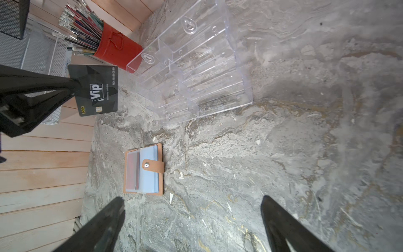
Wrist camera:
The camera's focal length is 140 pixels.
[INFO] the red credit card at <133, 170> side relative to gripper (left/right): Left.
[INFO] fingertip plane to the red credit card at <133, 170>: 217 millimeters.
